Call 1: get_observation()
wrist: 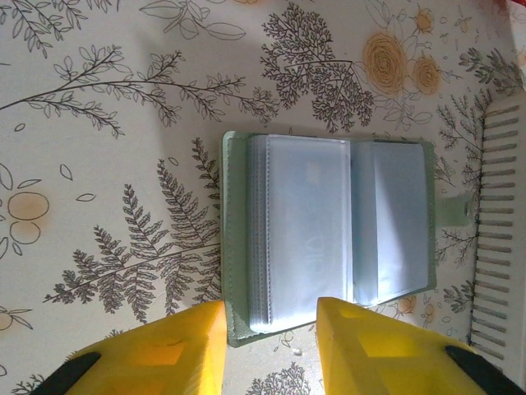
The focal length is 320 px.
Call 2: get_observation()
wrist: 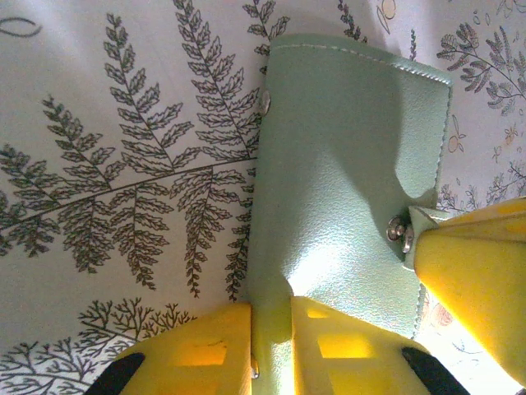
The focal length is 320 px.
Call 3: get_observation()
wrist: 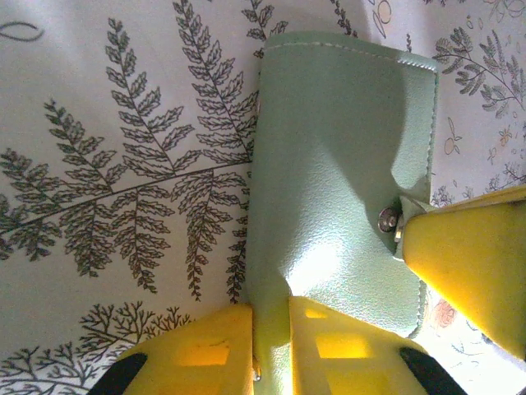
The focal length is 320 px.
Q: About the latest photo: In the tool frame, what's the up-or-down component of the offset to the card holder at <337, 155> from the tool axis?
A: Jog 1.7 inches up.
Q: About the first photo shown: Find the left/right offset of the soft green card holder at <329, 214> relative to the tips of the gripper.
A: Just about 1.3 inches to the right.
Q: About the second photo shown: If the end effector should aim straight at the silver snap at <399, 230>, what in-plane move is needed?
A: That's 1.6 inches to the right and 0.7 inches up.
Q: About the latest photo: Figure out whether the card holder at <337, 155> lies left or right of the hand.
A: I'd say right.
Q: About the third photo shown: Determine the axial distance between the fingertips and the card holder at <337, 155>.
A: 0.6 inches along the approach axis.
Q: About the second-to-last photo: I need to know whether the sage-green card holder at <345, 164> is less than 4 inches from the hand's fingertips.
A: yes
